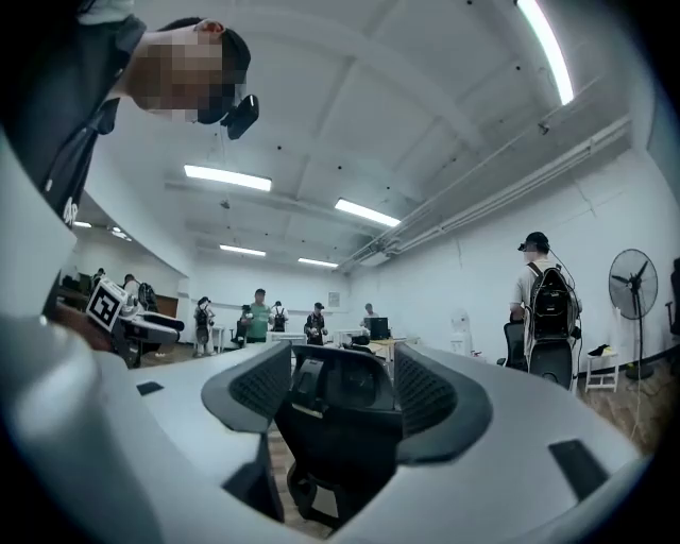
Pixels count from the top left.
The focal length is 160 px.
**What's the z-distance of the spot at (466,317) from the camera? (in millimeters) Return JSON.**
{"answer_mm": 2441}

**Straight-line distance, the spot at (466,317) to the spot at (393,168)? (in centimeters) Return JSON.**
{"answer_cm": 303.2}

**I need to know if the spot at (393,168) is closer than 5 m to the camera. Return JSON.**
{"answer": true}

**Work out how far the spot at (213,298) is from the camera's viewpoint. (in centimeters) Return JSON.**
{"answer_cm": 417.5}

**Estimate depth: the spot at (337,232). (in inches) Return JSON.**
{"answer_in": 167.5}

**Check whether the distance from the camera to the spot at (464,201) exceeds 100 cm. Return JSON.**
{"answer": true}

